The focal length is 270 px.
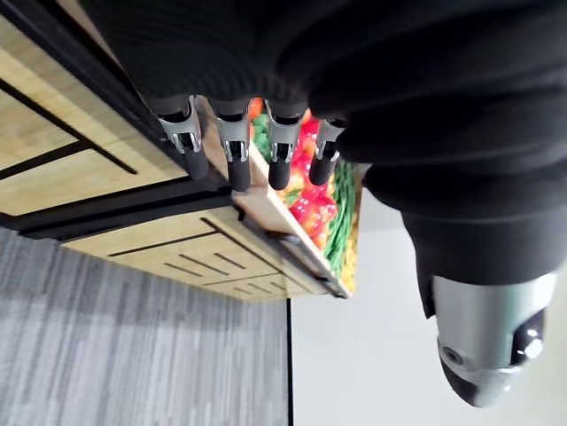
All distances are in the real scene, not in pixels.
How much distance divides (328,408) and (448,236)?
227.4 centimetres

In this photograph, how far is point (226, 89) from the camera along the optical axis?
0.080 m

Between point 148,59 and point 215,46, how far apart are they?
0.067ft

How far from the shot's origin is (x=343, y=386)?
1.917m

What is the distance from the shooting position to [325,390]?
1.955 meters

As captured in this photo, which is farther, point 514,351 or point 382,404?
point 382,404

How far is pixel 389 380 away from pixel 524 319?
2.089 metres

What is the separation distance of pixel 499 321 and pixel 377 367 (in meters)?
2.085

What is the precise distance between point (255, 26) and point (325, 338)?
222.6 centimetres

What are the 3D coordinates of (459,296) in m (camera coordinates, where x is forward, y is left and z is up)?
(0.105, -0.066, -0.029)

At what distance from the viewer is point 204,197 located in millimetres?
477

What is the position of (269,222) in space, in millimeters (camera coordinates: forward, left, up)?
(581, 46, 0)

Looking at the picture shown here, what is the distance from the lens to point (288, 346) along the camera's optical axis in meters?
1.626

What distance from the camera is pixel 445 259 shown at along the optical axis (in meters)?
0.073

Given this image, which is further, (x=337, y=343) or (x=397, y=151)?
(x=337, y=343)

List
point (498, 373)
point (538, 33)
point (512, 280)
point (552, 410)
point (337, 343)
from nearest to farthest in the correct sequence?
point (538, 33) → point (512, 280) → point (498, 373) → point (552, 410) → point (337, 343)

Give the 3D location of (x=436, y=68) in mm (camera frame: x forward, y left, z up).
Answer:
(45, -24, 26)

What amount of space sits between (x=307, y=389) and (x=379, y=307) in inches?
29.57

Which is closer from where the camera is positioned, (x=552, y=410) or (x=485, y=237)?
(x=485, y=237)

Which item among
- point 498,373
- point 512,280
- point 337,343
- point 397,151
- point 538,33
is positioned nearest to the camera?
point 538,33

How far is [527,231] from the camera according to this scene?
0.066 meters

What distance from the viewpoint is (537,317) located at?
100 millimetres

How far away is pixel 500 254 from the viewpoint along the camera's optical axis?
0.067 meters
